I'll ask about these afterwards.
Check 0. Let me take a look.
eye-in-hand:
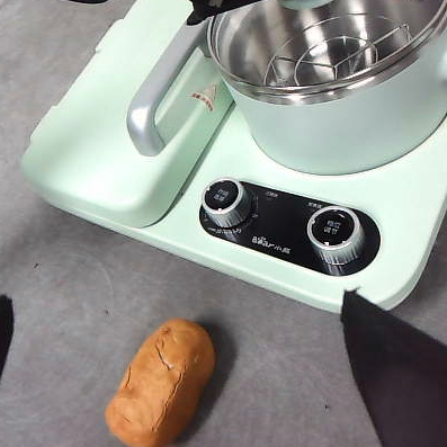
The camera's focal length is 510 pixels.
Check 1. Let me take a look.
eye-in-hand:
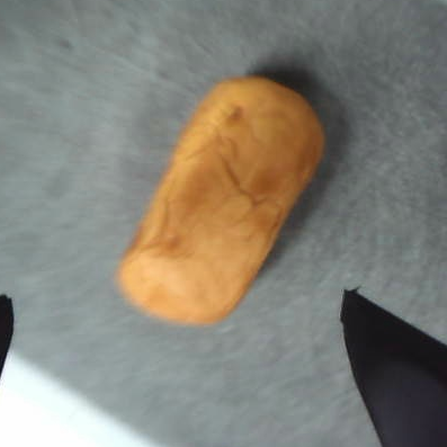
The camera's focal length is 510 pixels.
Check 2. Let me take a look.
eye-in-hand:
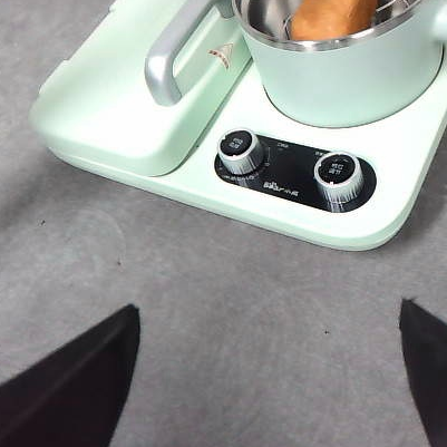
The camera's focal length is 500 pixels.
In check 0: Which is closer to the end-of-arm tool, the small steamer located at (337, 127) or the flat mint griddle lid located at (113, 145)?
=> the small steamer
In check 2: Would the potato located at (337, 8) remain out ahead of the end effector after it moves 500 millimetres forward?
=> no
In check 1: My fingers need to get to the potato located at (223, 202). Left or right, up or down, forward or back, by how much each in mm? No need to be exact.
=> right: 14 millimetres, up: 10 millimetres, forward: 45 millimetres
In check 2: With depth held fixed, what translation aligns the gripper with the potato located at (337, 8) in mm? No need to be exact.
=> right: 48 millimetres, up: 69 millimetres
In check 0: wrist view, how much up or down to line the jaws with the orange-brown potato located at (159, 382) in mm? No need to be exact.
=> down: 175 millimetres
